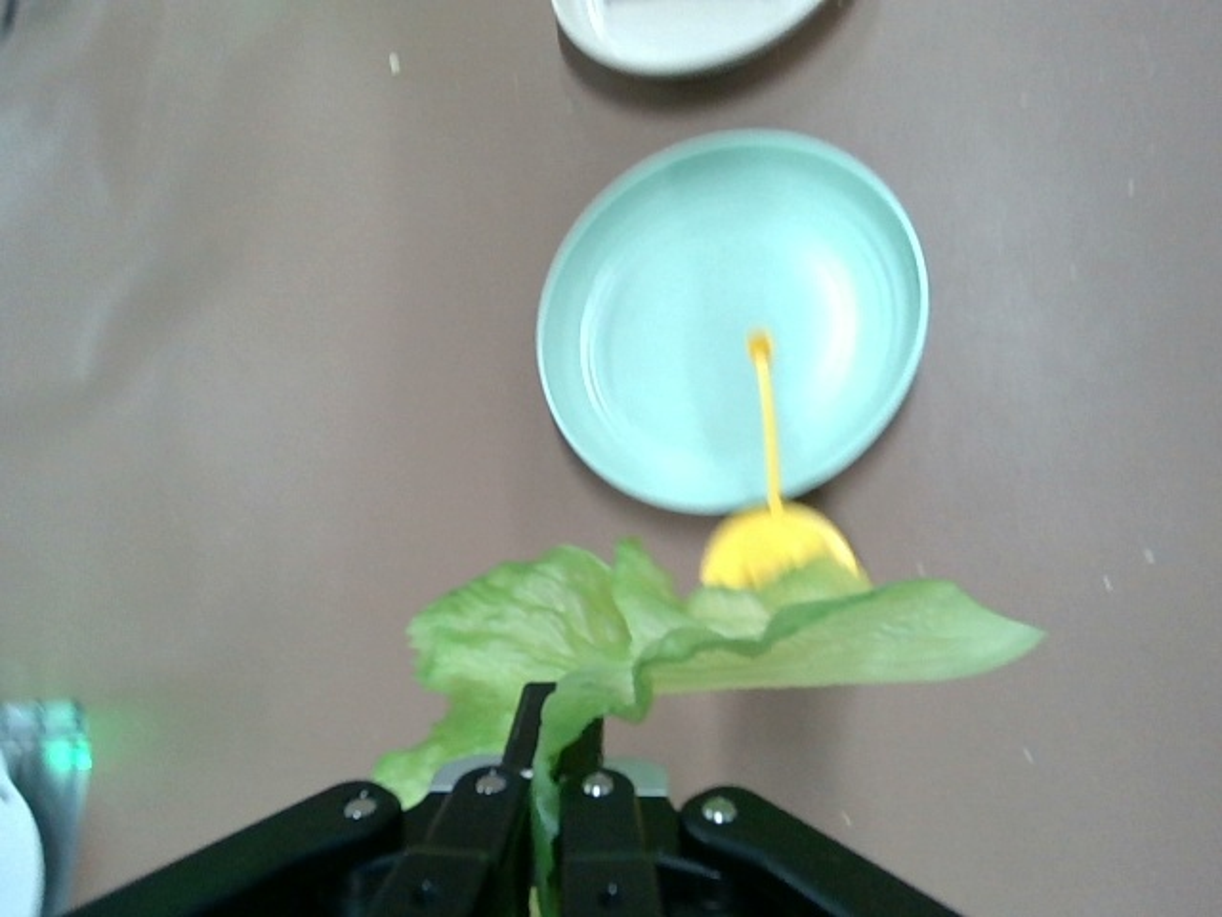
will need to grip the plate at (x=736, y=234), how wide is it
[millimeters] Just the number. 200
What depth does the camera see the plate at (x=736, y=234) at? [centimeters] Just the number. 39.9
